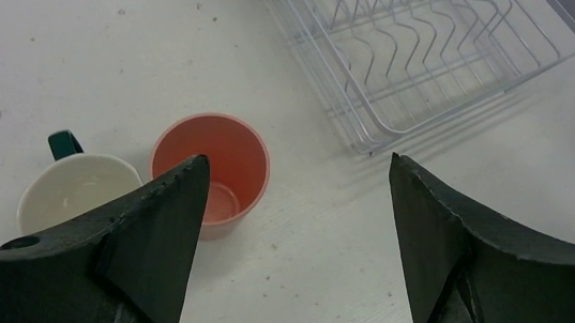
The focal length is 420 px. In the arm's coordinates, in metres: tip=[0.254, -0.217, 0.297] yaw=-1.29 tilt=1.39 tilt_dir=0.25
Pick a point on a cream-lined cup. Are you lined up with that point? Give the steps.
Cream-lined cup: at (82, 181)
Going straight down, the gripper lands at: (243, 299)
Error right in the picture ≈ -0.128 m
Error up in the picture ≈ 0.060 m
Picture right, in the arm's axes = (cos(yaw), sin(yaw)) = (cos(-1.29), sin(-1.29)) = (0.277, -0.961)
Picture up, in the arm's axes = (-sin(yaw), cos(yaw)) = (0.961, 0.277)
Move = error right × picture right + error up × picture up = -0.128 × (0.277, -0.961) + 0.060 × (0.961, 0.277) = (0.022, 0.140) m
Target = tip + move = (0.254, -0.217) + (0.022, 0.140) = (0.276, -0.077) m
Distance to move = √(0.022² + 0.140²) = 0.142 m
Lined up (within 0.02 m)? 0.142 ≥ 0.02, so no
